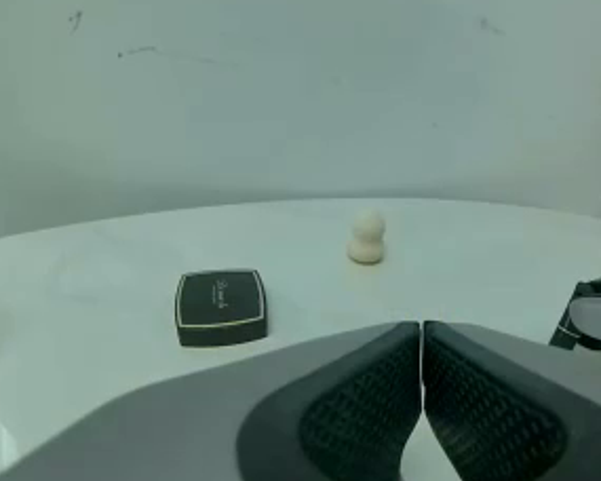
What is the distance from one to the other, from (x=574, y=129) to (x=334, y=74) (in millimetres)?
662

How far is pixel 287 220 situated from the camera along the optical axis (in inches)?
16.52

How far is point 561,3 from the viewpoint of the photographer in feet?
1.250

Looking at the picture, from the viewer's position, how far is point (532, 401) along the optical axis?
57mm

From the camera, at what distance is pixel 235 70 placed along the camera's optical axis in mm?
375

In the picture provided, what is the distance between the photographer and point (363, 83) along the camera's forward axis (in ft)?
1.348

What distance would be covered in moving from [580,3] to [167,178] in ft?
2.894

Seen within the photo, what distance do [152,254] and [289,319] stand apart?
161 mm

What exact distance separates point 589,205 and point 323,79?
37.77 inches

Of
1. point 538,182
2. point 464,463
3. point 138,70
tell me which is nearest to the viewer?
point 464,463

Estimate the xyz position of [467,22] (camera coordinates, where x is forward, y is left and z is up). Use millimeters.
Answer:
(384, -248, 353)

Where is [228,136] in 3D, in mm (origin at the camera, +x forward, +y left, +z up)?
(414, 97, 130)

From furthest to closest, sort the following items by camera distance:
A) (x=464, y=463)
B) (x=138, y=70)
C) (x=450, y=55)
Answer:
(x=450, y=55), (x=138, y=70), (x=464, y=463)

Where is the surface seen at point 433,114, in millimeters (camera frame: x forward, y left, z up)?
(458, -209, 204)

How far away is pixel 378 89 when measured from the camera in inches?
16.56

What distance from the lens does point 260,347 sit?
25.1 centimetres

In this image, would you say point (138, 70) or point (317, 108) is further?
point (317, 108)

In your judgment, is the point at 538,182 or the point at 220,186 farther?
the point at 538,182

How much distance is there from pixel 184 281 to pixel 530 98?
2.191 feet

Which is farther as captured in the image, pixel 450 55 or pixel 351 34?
pixel 450 55

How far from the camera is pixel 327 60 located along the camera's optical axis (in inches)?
15.25

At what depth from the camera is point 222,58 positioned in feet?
1.194

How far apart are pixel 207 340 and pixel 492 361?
0.208m
